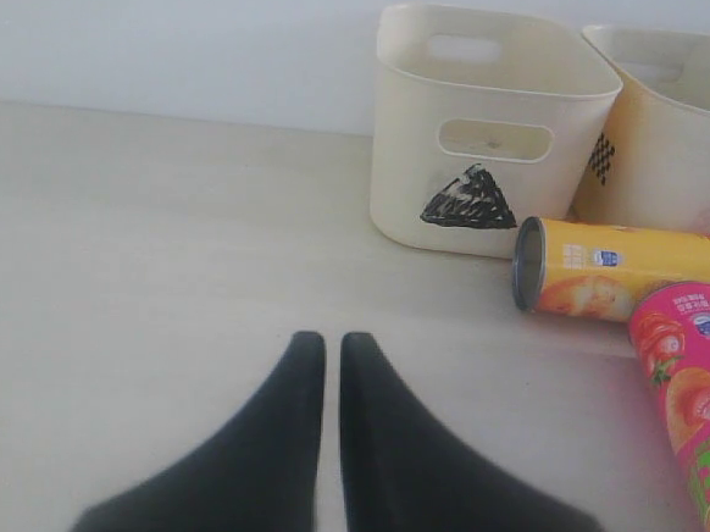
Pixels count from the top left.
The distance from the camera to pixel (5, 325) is 39.1 cm.
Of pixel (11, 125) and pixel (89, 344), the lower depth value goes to pixel (89, 344).
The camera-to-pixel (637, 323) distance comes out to 39.1 cm.
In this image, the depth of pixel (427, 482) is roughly 6.4 cm.
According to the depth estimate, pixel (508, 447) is 34.9 cm from the camera.
